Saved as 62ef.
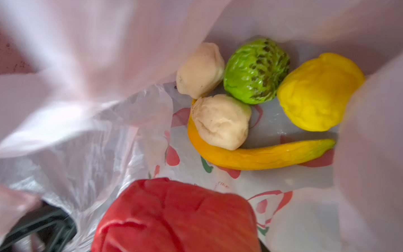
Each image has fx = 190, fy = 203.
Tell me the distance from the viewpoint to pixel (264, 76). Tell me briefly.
22 cm.

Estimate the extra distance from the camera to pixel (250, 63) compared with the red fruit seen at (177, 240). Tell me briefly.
16 cm behind.

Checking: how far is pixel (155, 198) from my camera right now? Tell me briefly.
About 7 cm from the camera.

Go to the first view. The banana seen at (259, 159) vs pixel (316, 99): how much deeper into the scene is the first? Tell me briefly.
Approximately 5 cm.

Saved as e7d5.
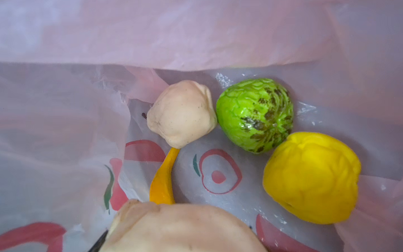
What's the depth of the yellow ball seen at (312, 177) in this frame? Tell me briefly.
Maybe 16 cm.

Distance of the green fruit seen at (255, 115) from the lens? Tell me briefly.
17 cm, roughly.

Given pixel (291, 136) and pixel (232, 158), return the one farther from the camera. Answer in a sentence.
Pixel (232, 158) is further away.

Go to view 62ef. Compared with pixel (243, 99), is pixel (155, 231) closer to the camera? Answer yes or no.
Yes

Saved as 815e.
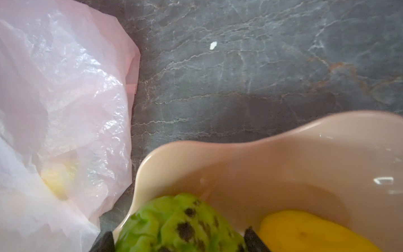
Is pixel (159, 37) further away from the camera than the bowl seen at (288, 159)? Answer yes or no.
Yes

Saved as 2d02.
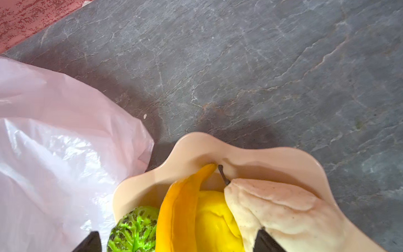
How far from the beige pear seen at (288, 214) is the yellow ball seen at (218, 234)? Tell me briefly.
Somewhere around 6 cm.

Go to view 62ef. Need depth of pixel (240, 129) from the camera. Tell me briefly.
About 24 cm.

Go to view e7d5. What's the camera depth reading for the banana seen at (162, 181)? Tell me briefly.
Roughly 21 cm.

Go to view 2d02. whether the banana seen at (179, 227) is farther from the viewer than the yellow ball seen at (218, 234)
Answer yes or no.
No

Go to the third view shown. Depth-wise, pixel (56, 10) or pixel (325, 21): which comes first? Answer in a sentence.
Pixel (56, 10) is the nearer one.

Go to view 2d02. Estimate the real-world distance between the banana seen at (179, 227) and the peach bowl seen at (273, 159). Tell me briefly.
roughly 10 cm

